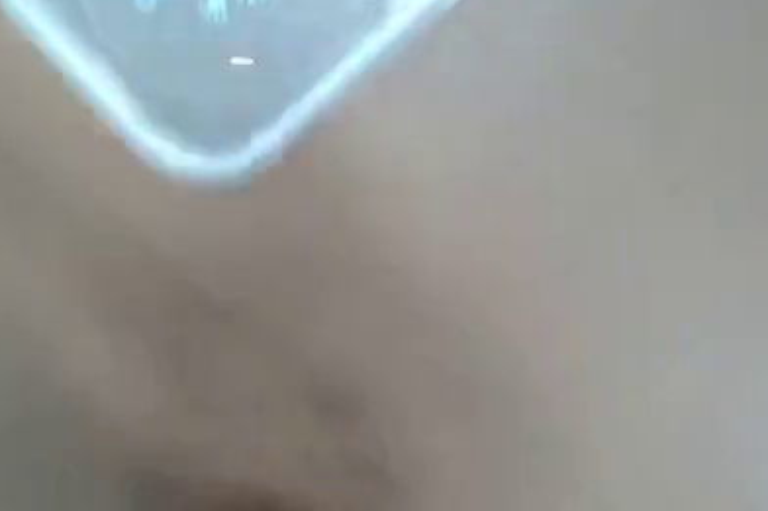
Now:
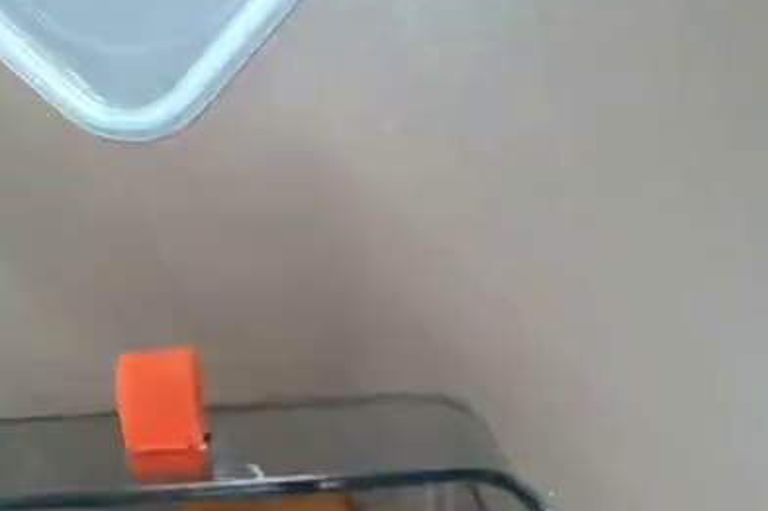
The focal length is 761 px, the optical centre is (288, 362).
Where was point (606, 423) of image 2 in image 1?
[618, 485]
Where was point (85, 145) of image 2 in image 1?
[156, 187]
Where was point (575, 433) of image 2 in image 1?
[588, 492]
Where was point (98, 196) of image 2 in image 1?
[164, 235]
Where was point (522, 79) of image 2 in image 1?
[582, 167]
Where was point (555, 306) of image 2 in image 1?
[585, 376]
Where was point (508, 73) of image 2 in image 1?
[570, 160]
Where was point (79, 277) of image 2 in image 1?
[136, 308]
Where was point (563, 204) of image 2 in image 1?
[605, 285]
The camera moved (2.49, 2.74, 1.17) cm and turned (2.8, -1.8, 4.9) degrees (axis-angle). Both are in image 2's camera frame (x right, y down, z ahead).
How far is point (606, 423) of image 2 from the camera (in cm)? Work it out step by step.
Match in image 1: (618, 485)
Lens distortion: small
Without the rotation = (618, 485) rotated by (-2.8, 1.8, -4.9) degrees = (661, 495)
Disparity in y = 495 - 423 = 72 px
Pixels from centre = 495 - 362 = 133 px
Depth = (focal length · move down - pixels from centre · move ahead) / disparity = (761 · 2.74 - 133 · 1.17) / 72 = (2085.14 - 155.61) / 72 = 1929.53 / 72 = 26.8 cm
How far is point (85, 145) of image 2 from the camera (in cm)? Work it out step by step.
Match in image 1: (156, 187)
Lens distortion: small
Without the rotation = (156, 187) rotated by (-2.8, 1.8, -4.9) degrees = (169, 237)
Disparity in y = 237 - 145 = 92 px
Pixels from centre = 237 - 362 = -125 px
Depth = (focal length · move down - pixels from centre · move ahead) / disparity = (761 · 2.74 - (-125) · 1.17) / 92 = (2085.14 - (-146.25)) / 92 = 2231.39 / 92 = 24.3 cm
